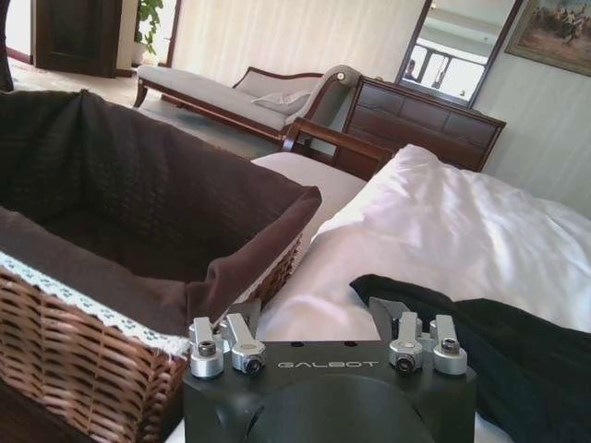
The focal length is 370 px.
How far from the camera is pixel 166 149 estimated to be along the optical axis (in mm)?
521

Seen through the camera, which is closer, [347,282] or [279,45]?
[347,282]

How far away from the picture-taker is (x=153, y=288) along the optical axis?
22.1 cm

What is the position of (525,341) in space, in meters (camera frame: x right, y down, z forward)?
(0.218, 0.110, 0.343)

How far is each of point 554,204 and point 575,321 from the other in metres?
1.058

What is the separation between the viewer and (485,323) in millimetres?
377

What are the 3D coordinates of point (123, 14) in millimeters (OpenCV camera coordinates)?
(-1887, -2307, 3921)

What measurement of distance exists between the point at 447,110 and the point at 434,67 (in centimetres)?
55.3

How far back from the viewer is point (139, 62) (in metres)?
4.589

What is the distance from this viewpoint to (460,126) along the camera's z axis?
268.1 cm

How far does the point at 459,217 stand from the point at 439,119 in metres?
2.261

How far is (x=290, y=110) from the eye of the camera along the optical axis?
2853 millimetres

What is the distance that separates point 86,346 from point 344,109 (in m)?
3.238

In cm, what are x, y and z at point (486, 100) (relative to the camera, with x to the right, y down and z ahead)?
(155.2, -103.6, 296.4)

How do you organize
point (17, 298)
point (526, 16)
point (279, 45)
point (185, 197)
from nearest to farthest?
point (17, 298)
point (185, 197)
point (526, 16)
point (279, 45)

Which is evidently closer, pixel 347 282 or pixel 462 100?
pixel 347 282

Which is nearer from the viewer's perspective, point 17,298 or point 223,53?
point 17,298

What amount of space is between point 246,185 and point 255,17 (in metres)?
3.434

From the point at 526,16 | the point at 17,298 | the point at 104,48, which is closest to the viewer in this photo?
the point at 17,298

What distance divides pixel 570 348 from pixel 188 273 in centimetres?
46.4

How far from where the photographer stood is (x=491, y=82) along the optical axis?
291.6cm

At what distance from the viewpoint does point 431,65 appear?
2.995m

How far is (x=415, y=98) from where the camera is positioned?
2721 millimetres
